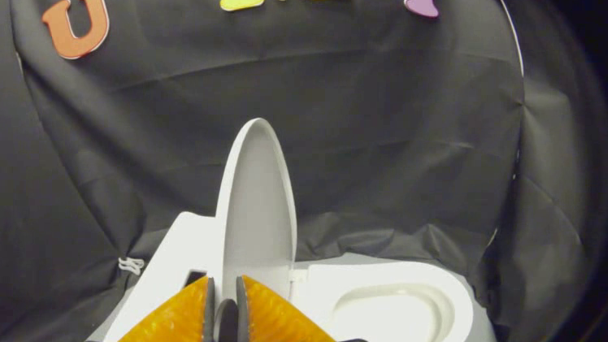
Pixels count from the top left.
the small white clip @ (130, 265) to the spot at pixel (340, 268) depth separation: 58.3 cm
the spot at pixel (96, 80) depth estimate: 69.2 cm
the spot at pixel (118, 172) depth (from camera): 95.2 cm
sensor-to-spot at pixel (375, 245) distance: 121.3 cm
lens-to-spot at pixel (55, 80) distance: 58.1 cm
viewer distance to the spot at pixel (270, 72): 77.1 cm
